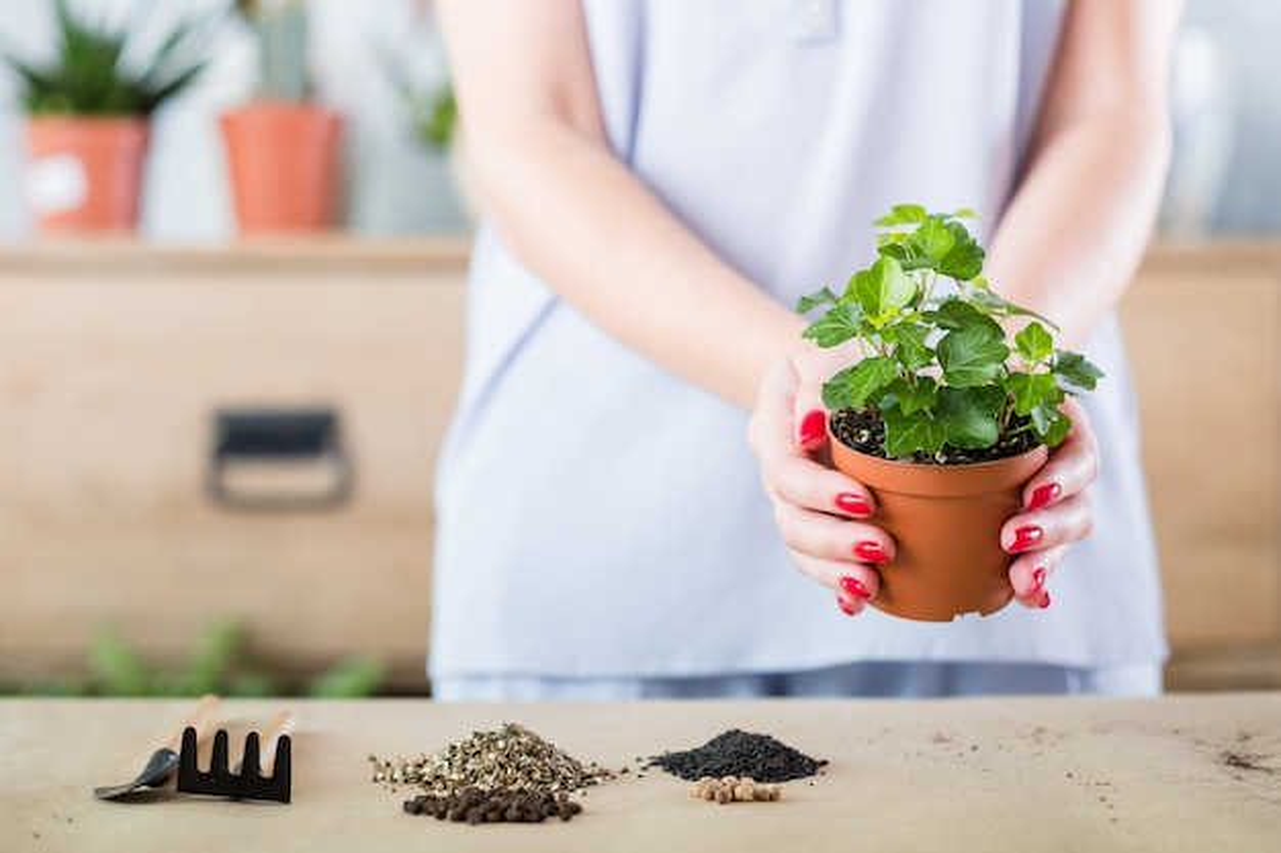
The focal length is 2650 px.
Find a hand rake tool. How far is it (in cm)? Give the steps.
Position in the image: (248, 774)
Edge pixels: (179, 774), (291, 759)
Apparent span = sqrt((291 - 179)^2 + (774 - 759)^2) = 113 px
Real span ≈ 5.7 cm
Depth = focal length * real span / apparent span = 2650 * 5.7 / 113 = 133.7 cm
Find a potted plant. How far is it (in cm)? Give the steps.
Position in the image: (940, 410)
Edge pixels: (915, 205), (960, 614)
Apparent span = sqrt((960 - 915)^2 + (614 - 205)^2) = 411 px
Real span ≈ 20.7 cm
Depth = focal length * real span / apparent span = 2650 * 20.7 / 411 = 133.5 cm
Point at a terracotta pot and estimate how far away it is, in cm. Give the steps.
Position in the image: (942, 530)
Edge pixels: (919, 465), (970, 612)
Apparent span = sqrt((970 - 919)^2 + (612 - 465)^2) = 156 px
Real span ≈ 7.9 cm
Depth = focal length * real span / apparent span = 2650 * 7.9 / 156 = 134.2 cm
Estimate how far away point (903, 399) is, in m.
1.30
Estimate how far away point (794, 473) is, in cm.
136.1
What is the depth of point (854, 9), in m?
1.65
